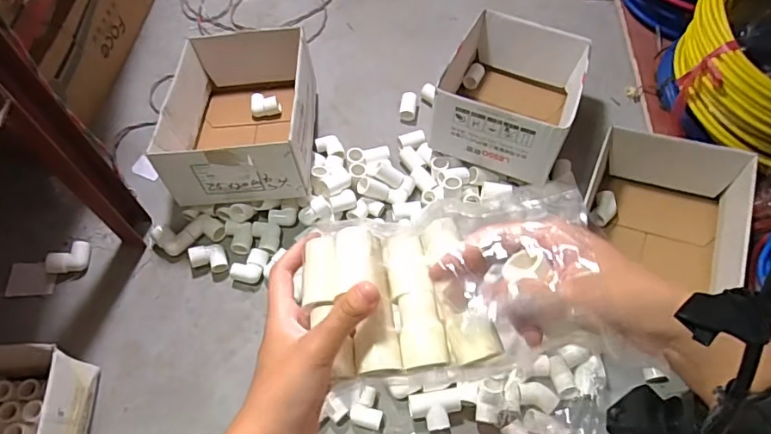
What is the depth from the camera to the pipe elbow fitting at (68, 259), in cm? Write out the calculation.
Edges: (45, 260), (90, 255)
Actual size parallel to the image plane ≈ 7.3 cm
Size in pixels = √((90 − 45)² + (260 − 255)²) = 45 px
Focal length ≈ 490 px
Distance = focal length × actual size ÷ size in pixels = 490 × 7.3 ÷ 45 = 79.5 cm
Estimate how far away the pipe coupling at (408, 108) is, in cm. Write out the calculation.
Edges: (410, 91), (406, 121)
Actual size parallel to the image plane ≈ 6.0 cm
Size in pixels = √((410 − 406)² + (121 − 91)²) = 30 px
Distance = focal length × actual size ÷ size in pixels = 490 × 6.0 ÷ 30 = 98.0 cm
